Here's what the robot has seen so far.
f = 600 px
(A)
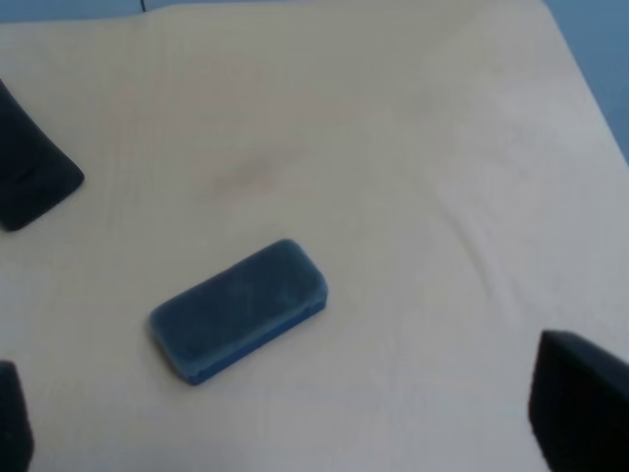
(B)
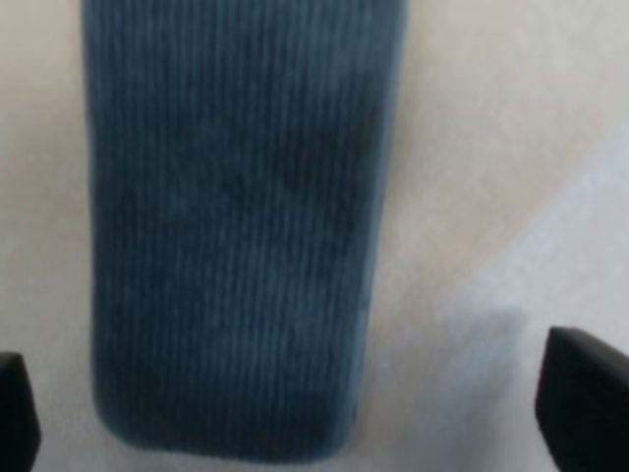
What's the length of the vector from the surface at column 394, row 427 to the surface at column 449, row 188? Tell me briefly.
My estimate is 2.2 inches.
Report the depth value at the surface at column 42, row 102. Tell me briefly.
It's 4.9 inches away.
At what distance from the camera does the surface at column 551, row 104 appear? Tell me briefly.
It's 4.6 inches away.
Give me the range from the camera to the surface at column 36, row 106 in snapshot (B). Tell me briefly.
I'd say 4.9 inches.
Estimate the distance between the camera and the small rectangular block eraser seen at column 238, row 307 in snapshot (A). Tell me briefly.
Roughly 15.2 inches.
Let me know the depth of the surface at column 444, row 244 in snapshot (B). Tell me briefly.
Somewhere near 5.0 inches.
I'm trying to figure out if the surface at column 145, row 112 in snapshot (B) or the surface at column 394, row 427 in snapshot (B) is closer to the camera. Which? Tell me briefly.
I'd say the surface at column 145, row 112 in snapshot (B).
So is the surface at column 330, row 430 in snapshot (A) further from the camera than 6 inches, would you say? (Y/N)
Y
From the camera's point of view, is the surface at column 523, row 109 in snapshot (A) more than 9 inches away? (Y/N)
Y
